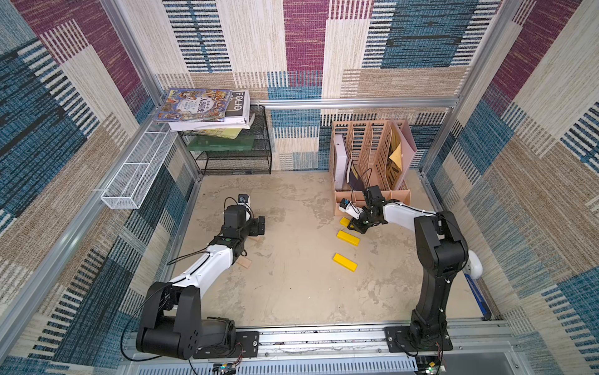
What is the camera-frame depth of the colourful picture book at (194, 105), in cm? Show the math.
Actual span ≈ 23.8 cm
Edges: (159, 105), (228, 105)
Apparent span = 228 − 159 = 69 px
Focal length ≈ 240 px
Depth = focal length × actual span ÷ apparent span = 240 × 23.8 ÷ 69 = 82.8 cm
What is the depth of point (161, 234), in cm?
95.1
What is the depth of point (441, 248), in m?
0.544
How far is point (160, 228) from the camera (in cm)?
94.5
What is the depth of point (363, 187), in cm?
115.3
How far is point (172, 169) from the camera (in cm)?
104.2
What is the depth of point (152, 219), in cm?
90.2
